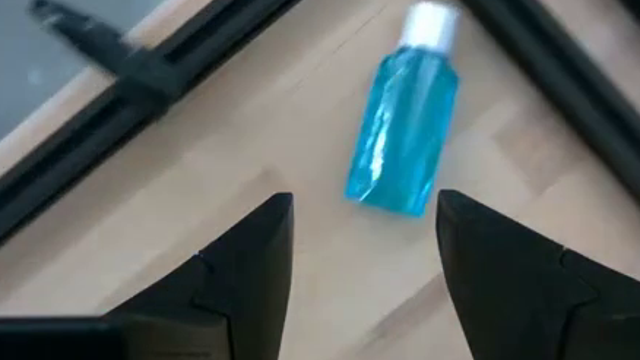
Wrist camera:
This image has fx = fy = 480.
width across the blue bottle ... 4 centimetres
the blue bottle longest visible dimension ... 9 centimetres
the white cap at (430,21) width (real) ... 2 centimetres
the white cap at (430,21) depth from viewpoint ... 21 centimetres
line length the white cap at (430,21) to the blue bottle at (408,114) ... 4 centimetres
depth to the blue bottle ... 21 centimetres
